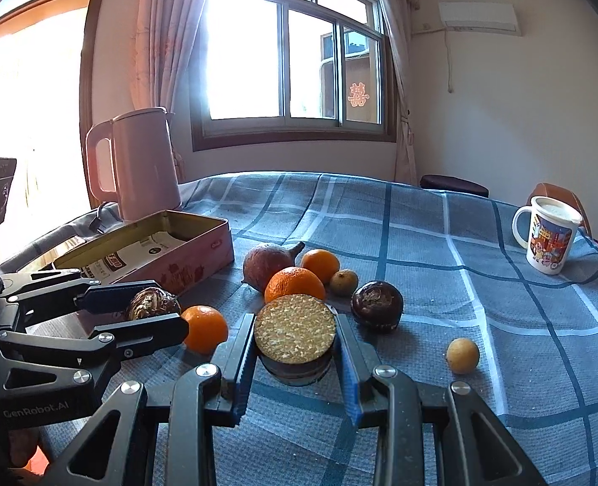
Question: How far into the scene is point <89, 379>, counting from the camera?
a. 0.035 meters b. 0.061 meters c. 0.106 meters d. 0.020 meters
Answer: b.

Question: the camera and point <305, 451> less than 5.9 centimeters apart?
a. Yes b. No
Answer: b.

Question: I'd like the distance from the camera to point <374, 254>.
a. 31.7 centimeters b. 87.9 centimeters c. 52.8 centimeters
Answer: a.

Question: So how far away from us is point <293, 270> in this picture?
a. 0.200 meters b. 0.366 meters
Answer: a.

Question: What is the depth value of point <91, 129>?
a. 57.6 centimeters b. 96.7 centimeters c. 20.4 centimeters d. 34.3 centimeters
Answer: d.

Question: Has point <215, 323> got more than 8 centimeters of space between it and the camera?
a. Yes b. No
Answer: a.

